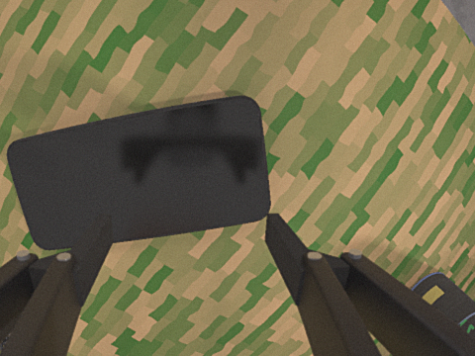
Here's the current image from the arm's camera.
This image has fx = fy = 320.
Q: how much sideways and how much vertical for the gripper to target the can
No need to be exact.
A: 19 cm right and 7 cm down
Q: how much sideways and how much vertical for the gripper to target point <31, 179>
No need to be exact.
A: 10 cm left and 1 cm up
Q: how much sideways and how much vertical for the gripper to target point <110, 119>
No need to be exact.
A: 4 cm left and 4 cm up
